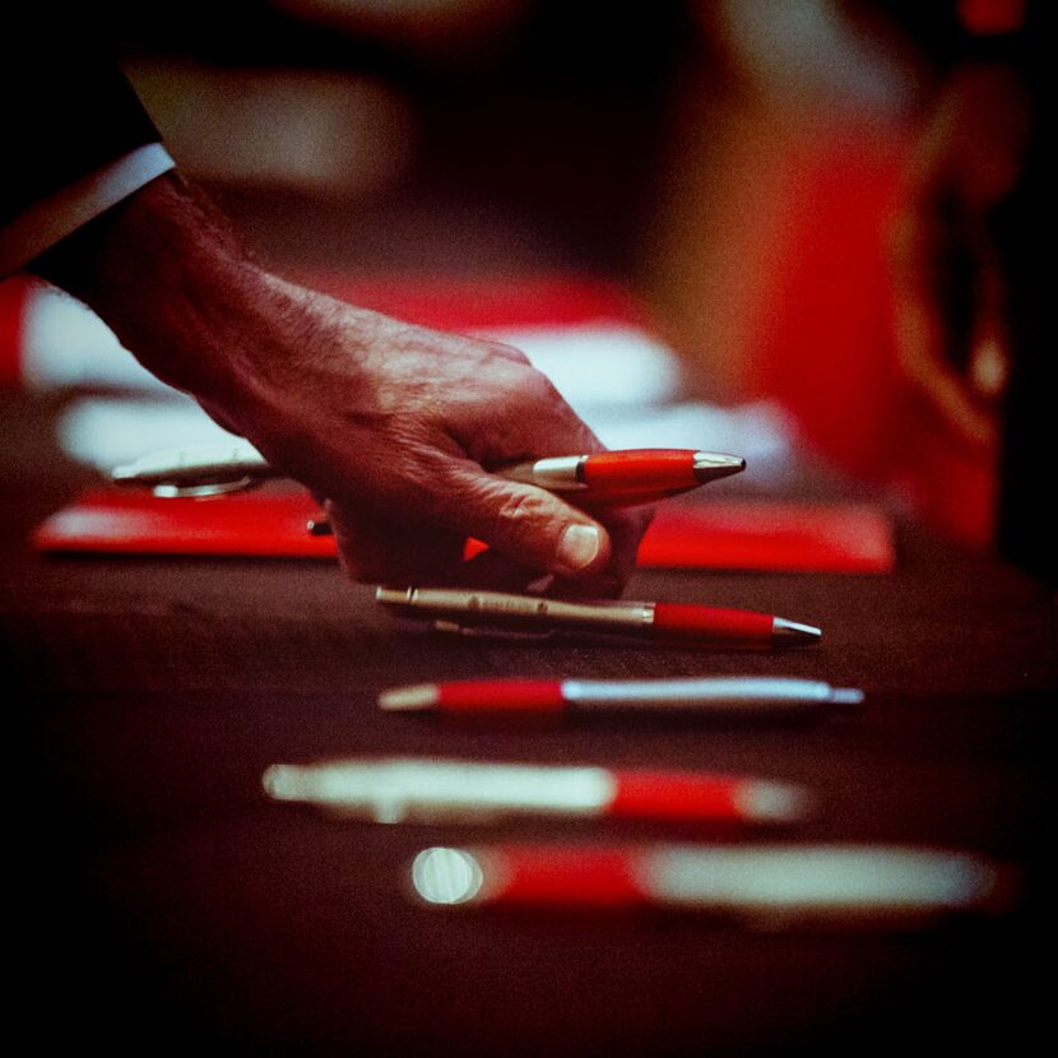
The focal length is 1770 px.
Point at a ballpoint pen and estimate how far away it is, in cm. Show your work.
Position in the image: (539, 472)
Opposite edges: (111, 472), (738, 472)
Size in the image = 738 − 111 = 627 px
True size ≈ 14.4 cm
Distance = focal length × true size ÷ size in the image = 1770 × 14.4 ÷ 627 = 40.7 cm
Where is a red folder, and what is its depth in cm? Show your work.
Position in the image: (659, 546)
Opposite edges: (41, 527), (889, 539)
Size in the image = √((889 − 41)² + (539 − 527)²) = 848 px
True size ≈ 22.8 cm
Distance = focal length × true size ÷ size in the image = 1770 × 22.8 ÷ 848 = 47.6 cm
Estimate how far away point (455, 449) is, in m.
0.410
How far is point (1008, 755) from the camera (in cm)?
35.2
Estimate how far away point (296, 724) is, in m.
0.358
